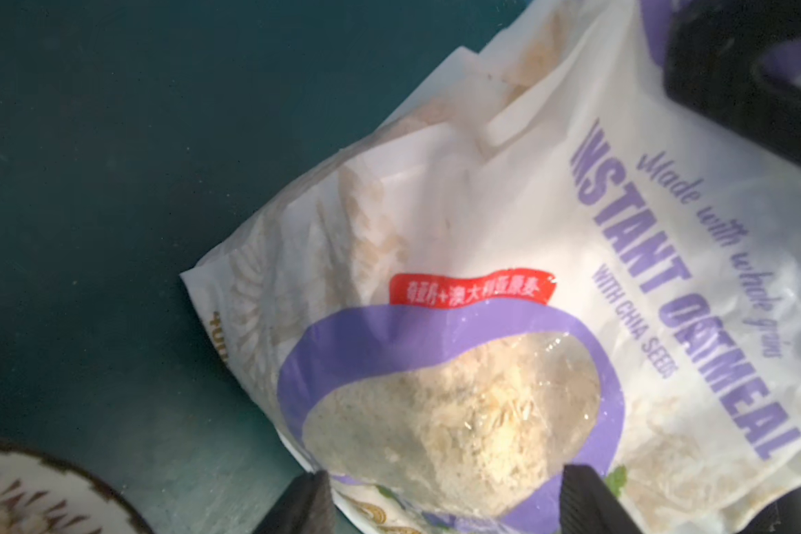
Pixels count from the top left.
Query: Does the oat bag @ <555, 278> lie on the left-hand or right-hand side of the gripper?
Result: Right.
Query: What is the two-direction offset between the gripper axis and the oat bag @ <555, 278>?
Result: 2.4 cm to the right and 2.8 cm up.
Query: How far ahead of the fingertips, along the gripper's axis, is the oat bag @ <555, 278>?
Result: Approx. 2.4 cm.
